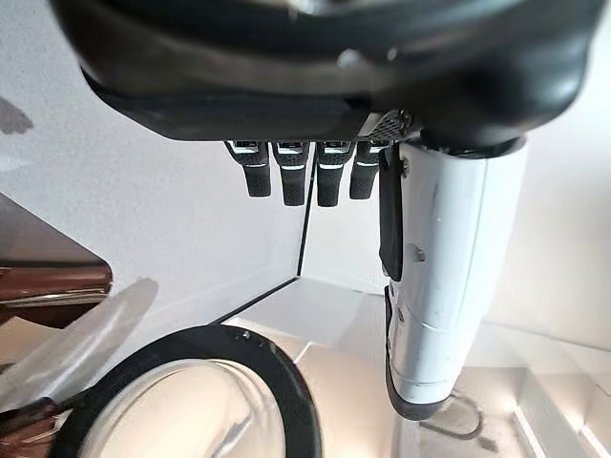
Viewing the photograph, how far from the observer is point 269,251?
59.35 inches

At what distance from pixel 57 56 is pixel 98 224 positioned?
342 millimetres

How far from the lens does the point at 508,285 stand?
1431 millimetres

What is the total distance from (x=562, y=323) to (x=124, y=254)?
1.780 meters

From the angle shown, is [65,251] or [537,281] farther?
[537,281]

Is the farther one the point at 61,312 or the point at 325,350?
the point at 325,350

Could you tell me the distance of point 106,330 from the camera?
2.524ft

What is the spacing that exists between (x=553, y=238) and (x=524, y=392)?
693 millimetres

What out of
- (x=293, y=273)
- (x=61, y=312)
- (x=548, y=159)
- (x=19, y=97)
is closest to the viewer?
(x=61, y=312)

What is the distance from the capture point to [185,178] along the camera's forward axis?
3.007 ft

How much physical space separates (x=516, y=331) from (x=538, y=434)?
1.373 feet

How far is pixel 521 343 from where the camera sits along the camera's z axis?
1.430 meters

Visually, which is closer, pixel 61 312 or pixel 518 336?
pixel 61 312

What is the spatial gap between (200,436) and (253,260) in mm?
862

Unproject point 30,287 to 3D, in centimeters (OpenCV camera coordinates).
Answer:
(-28.4, 6.3, 30.4)

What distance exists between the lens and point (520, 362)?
140.5 centimetres

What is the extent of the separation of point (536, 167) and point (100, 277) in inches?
61.13

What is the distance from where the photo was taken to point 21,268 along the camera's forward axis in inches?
11.74

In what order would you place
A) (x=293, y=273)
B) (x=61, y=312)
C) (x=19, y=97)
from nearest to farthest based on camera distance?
1. (x=61, y=312)
2. (x=19, y=97)
3. (x=293, y=273)

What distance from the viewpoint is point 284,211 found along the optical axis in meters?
1.557

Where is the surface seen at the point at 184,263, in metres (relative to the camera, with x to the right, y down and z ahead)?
(-0.418, 0.126, 0.984)

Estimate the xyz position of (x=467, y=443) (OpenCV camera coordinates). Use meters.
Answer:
(0.609, 0.879, 1.234)

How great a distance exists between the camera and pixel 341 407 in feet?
3.262
